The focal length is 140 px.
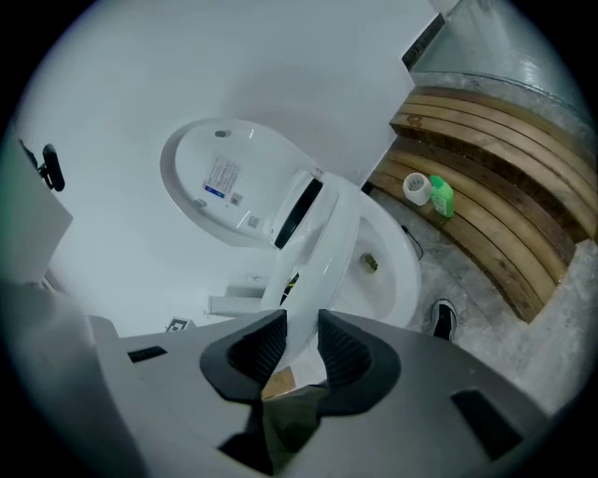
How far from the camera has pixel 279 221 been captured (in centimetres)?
55.4

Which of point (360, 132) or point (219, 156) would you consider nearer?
point (219, 156)

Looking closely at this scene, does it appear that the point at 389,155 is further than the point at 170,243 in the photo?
Yes

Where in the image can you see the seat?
(322, 253)

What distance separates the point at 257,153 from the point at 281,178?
0.398 feet

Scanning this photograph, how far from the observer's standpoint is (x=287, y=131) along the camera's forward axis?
48.0 centimetres

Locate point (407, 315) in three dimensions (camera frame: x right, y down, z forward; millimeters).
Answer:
(245, 174, 259)

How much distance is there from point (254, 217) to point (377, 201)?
72.7 centimetres

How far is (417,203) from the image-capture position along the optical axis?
51.0 cm

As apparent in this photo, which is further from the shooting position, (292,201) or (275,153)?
(292,201)

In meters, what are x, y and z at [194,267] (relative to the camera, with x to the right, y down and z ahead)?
(-0.613, 0.160, 0.694)

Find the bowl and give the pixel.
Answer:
[391,274]

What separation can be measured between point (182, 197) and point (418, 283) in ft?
2.565

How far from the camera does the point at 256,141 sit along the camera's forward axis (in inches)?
15.17

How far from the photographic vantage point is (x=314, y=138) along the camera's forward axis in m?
0.536

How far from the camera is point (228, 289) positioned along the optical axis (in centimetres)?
93.8

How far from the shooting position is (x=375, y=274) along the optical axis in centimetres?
56.5

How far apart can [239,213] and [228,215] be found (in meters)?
0.047

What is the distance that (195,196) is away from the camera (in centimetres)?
45.2
